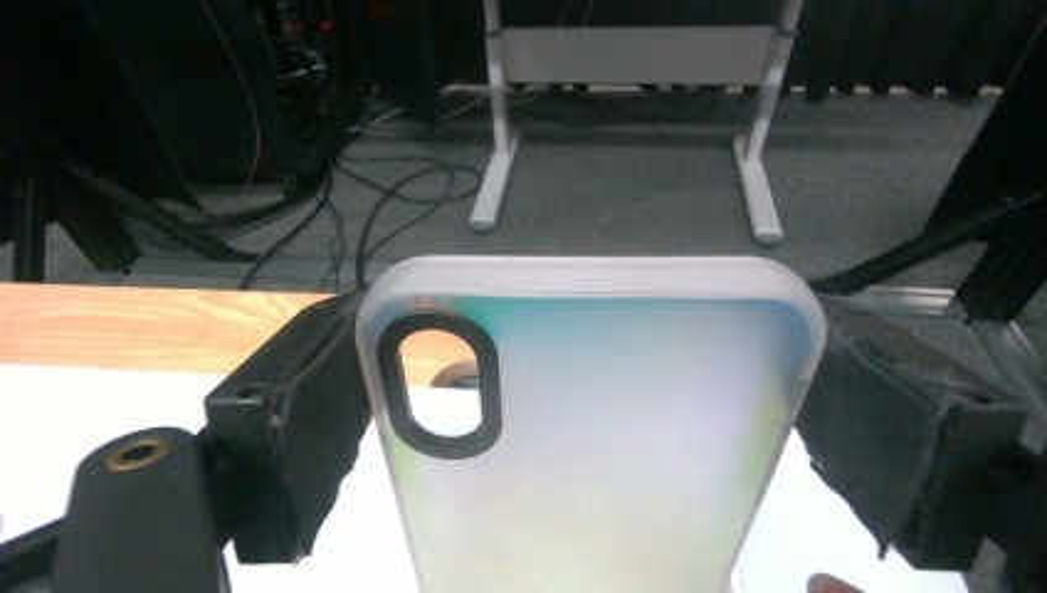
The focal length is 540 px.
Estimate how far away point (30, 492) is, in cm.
29.7
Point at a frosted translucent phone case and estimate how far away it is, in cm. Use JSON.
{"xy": [593, 495], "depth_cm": 8.9}
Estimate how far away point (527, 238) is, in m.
1.455
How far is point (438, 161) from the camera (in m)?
1.736
